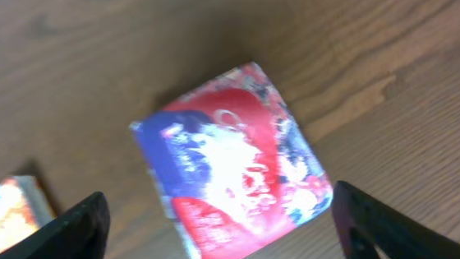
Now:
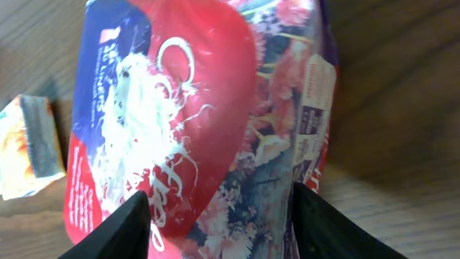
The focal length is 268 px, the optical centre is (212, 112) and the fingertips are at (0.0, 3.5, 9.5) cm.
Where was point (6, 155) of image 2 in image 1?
[1, 233]
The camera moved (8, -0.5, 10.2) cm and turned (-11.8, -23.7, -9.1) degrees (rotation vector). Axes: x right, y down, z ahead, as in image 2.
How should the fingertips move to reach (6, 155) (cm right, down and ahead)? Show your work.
Match in image 1: (1, 233)
Lens distortion: small
Without the rotation = (1, 233) rotated by (11.8, 23.7, 9.1) degrees = (140, 136)
Shift in x = 140 − 6 = 134 px
Pixels from centre = 140 − 212 = -72 px
Depth = (focal length × move right − pixels from centre × move ahead) / shift = (268 × 8 − (-72) × 10.2) / 134 = (2144 − (-734.4)) / 134 = 2878.4 / 134 = 21.5 cm
Right of the camera ≈ -16.9 cm
Down from the camera ≈ 3.5 cm
Offset = (right, down, depth) − fingertips = (-16.9, 3.5, 21.5) − (0.0, 3.5, 9.5) = (-16.9, 0.0, 12.0) cm
Would the fingertips close on that exact spot? no
